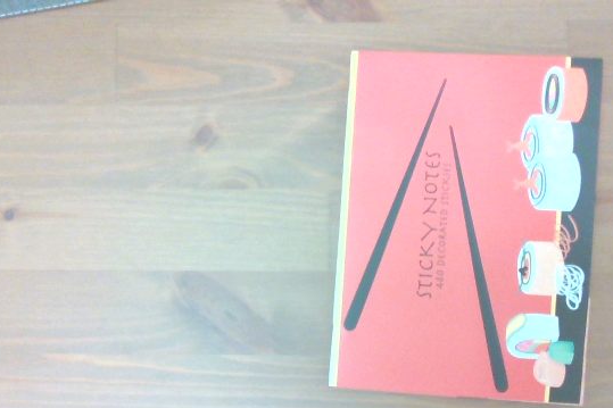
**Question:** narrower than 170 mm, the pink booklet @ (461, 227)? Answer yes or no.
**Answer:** Yes

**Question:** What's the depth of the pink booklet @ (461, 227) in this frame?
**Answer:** 36.3 cm

